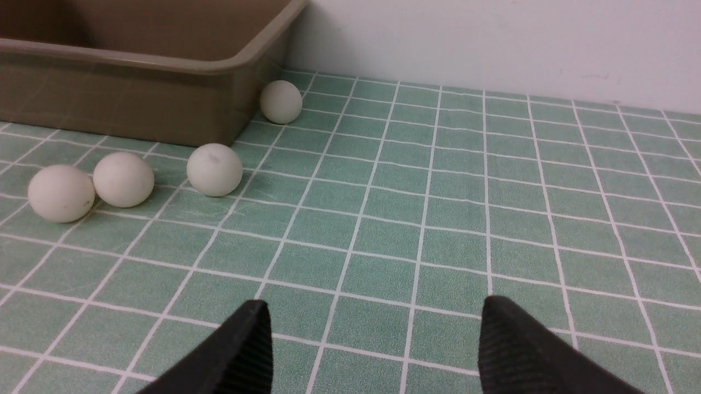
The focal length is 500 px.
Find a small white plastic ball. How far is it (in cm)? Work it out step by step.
Pixel: (215, 166)
Opposite edges: (187, 170), (242, 170)
Size in pixels = 242 - 187 = 55 px
Real size ≈ 3.9 cm
Depth = focal length * real size / size in pixels = 500 * 3.9 / 55 = 35.5 cm
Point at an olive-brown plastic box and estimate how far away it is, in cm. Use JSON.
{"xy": [149, 70], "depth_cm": 36.7}
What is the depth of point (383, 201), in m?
0.379
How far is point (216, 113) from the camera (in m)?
0.395
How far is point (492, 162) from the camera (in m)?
0.432
